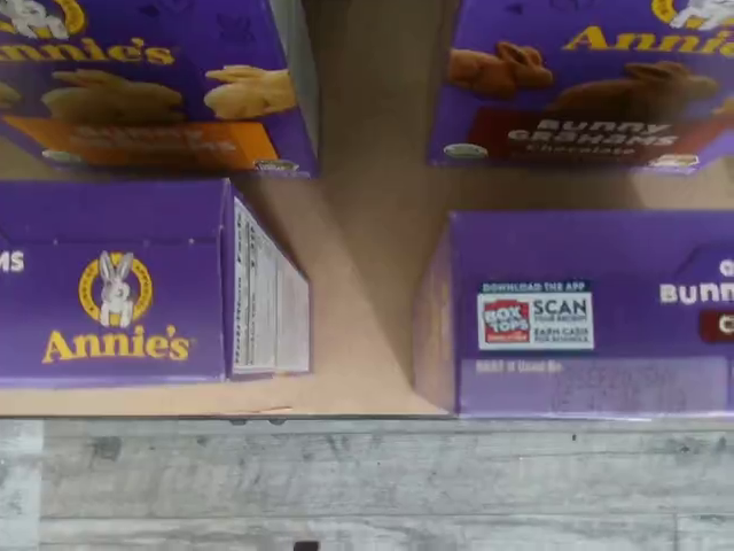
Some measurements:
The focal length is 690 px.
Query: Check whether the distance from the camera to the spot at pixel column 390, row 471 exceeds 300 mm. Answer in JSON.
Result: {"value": true}
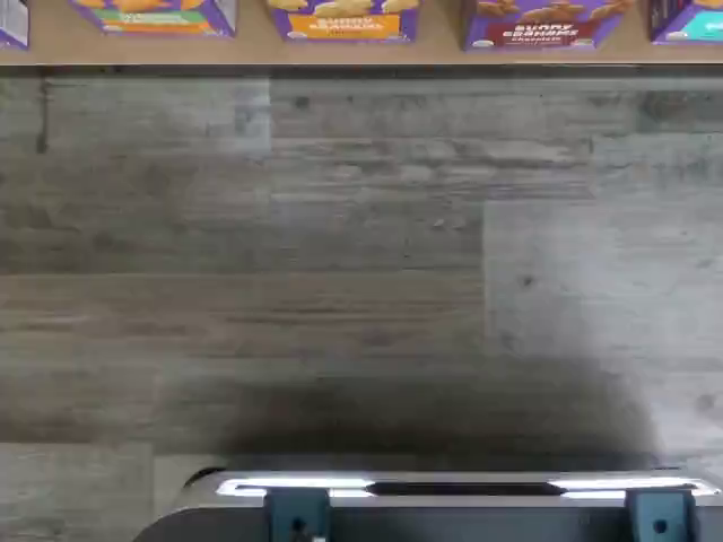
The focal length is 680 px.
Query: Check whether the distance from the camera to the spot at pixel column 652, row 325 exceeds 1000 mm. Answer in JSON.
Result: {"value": false}
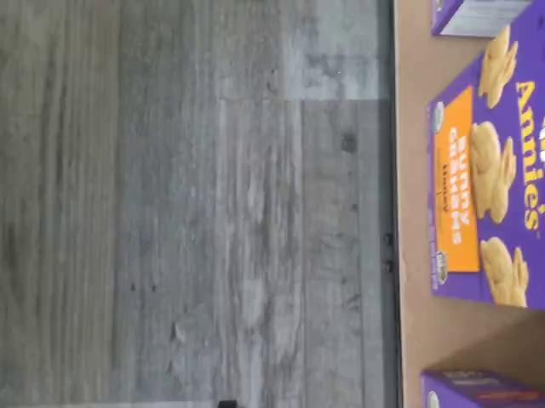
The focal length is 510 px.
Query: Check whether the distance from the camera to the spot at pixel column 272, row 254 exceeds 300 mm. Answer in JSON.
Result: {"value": true}
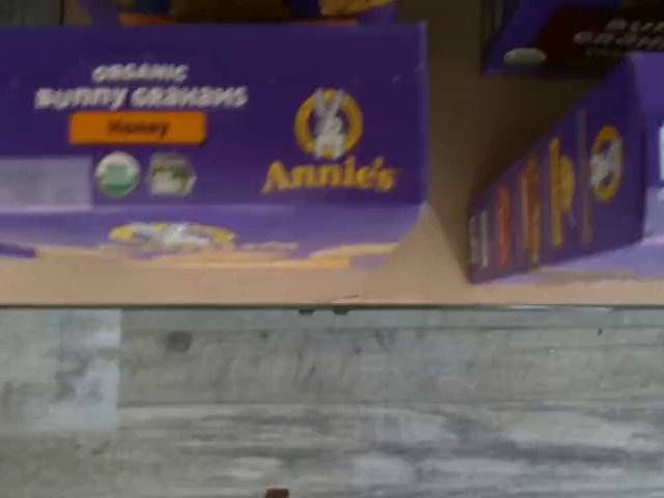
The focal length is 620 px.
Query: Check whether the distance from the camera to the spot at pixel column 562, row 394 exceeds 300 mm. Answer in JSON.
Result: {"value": true}
